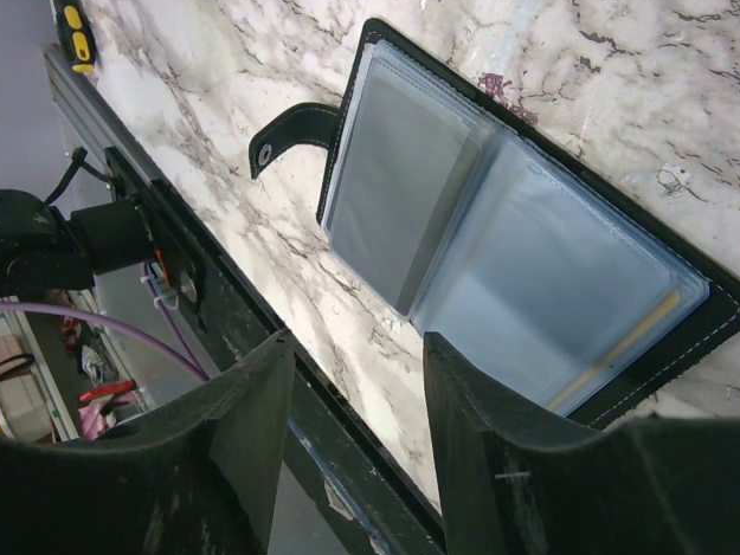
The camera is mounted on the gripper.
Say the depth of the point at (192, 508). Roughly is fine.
It's 7 centimeters away.
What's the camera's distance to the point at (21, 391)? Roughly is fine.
It's roughly 194 centimeters from the lens.
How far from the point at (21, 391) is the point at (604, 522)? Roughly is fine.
246 centimeters or so.
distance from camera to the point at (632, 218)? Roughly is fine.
The depth is 13 centimeters.
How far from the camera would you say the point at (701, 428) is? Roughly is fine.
The depth is 3 centimeters.
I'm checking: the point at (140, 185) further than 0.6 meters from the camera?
No.
